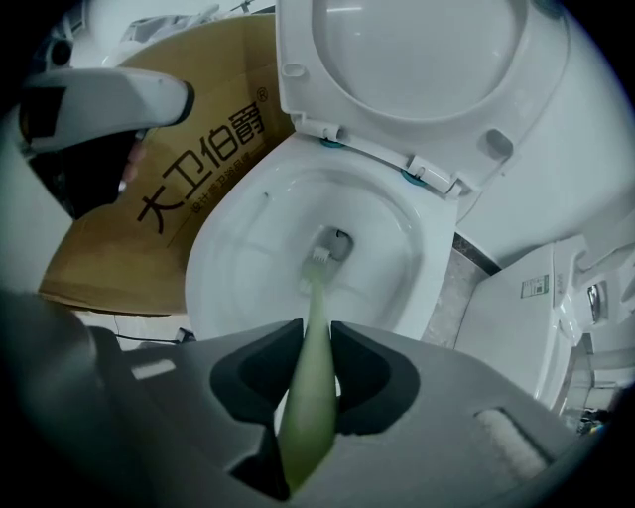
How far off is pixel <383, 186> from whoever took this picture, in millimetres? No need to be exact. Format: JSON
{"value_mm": 230}
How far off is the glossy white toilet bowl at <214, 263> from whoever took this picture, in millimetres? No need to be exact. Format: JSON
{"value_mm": 207}
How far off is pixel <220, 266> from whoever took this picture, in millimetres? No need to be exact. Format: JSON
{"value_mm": 218}
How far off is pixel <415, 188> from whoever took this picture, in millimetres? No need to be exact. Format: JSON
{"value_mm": 212}
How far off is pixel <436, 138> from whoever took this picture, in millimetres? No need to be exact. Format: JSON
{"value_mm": 140}
